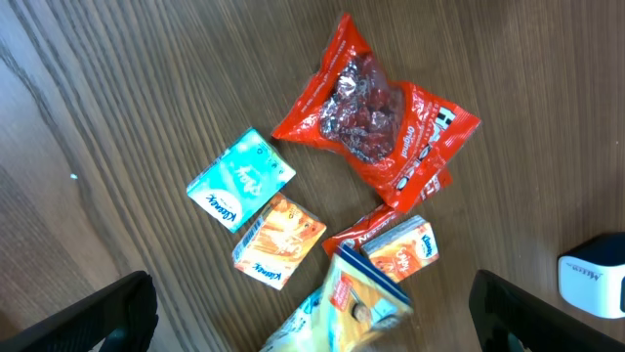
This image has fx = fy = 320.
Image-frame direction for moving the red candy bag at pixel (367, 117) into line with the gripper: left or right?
Left
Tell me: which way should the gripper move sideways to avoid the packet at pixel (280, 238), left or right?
Right
